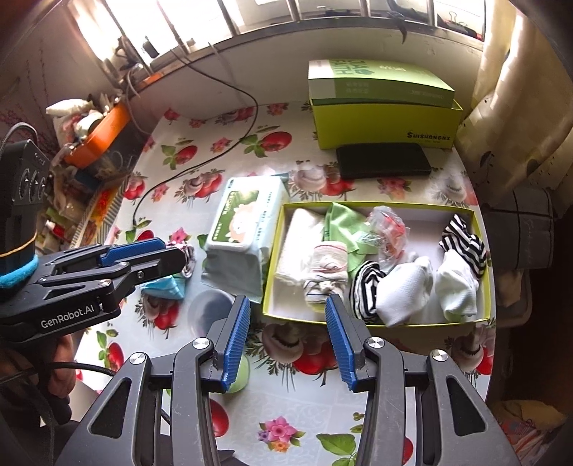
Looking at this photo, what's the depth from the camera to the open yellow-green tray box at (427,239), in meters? 0.258 meters.
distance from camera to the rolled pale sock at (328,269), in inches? 9.2 inches.
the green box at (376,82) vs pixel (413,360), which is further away The green box at (376,82).
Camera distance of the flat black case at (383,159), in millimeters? 328 millimeters.
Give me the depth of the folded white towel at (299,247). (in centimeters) 27.7 centimeters.
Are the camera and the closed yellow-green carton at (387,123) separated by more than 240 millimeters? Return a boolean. True
